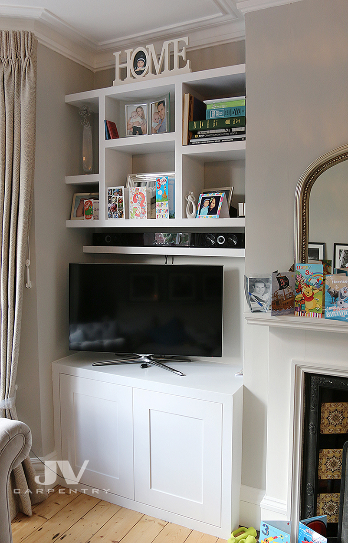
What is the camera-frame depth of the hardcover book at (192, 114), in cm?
232.2
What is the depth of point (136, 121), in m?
2.52
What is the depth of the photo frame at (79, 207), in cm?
271.9
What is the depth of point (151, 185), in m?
2.54
